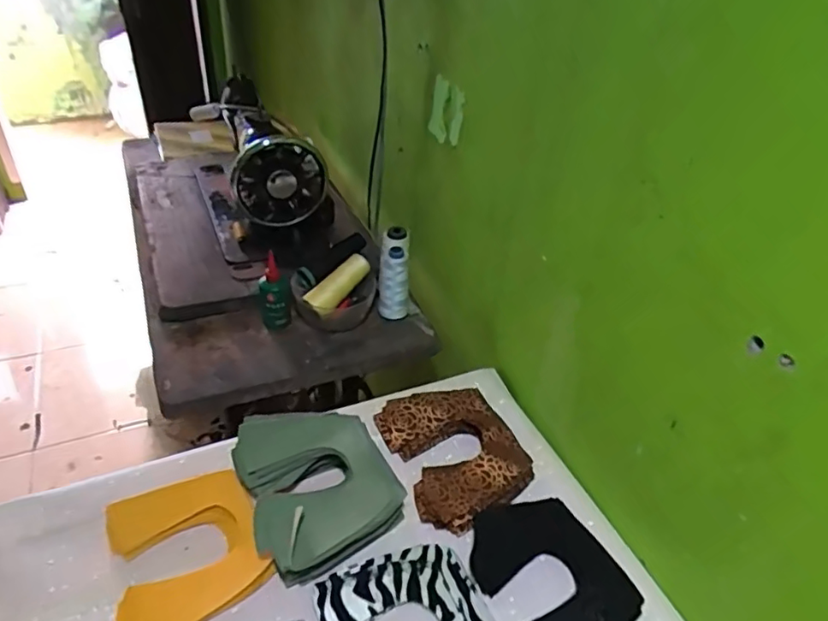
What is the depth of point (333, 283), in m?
0.848
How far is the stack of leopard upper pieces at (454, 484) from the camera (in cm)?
68.9
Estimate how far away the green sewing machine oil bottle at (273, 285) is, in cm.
83.5
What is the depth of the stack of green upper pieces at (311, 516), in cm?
61.3
